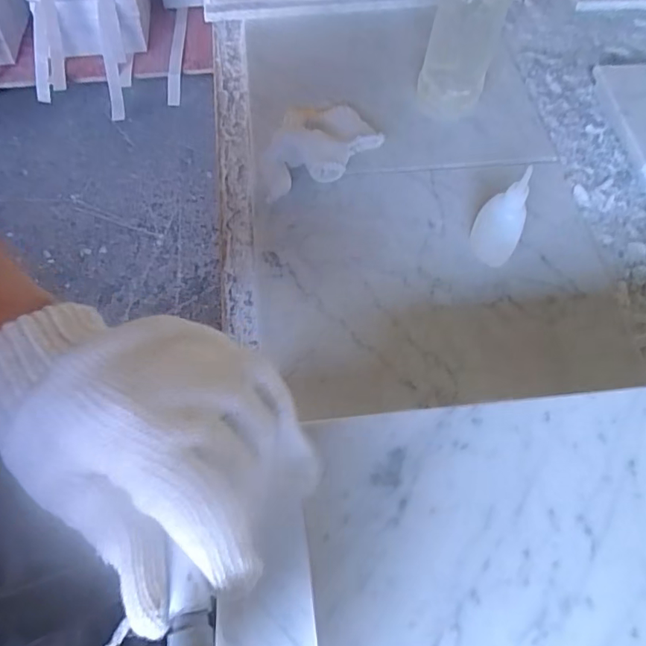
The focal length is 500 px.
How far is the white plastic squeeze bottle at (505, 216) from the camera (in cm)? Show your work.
Edges: (530, 165), (488, 266)
True size ≈ 9.1 cm
Apparent size = √((530 − 488)² + (266 − 165)²) = 109 px
Distance = focal length × true size / apparent size = 500 × 9.1 / 109 = 41.7 cm
